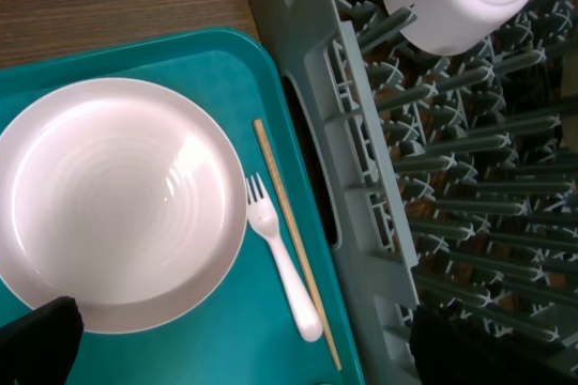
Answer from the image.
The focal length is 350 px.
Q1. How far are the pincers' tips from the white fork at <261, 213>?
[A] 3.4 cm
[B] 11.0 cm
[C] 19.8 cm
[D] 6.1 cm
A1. C

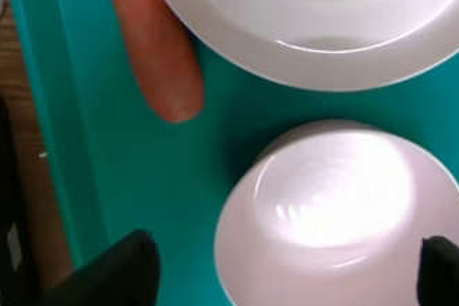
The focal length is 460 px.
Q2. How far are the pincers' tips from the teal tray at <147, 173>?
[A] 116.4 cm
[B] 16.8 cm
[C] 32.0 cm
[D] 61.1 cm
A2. B

